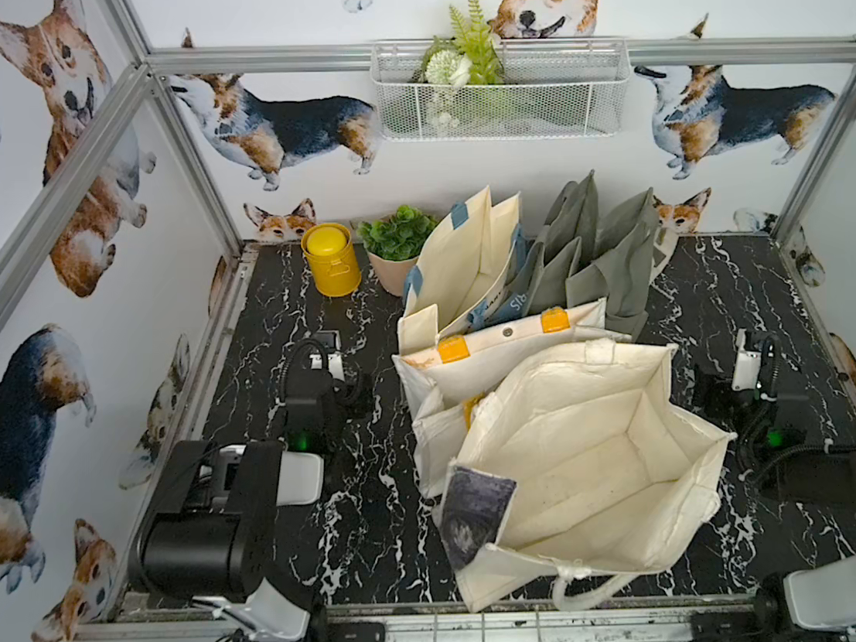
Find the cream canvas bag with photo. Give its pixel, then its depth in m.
(586, 470), 0.910 m
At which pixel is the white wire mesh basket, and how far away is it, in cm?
(443, 90), 85.6 cm
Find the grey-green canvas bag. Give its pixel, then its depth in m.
(613, 253), 0.821 m
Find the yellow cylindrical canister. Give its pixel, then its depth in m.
(329, 247), 1.070 m
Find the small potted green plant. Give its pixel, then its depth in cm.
(393, 241), 104.6 cm
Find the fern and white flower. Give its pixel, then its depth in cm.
(475, 57), 83.6 cm
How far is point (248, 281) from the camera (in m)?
1.19
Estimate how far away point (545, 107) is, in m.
0.89
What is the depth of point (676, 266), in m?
1.20
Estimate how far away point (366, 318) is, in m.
1.12
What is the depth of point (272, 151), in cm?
110.1
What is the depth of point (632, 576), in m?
0.73
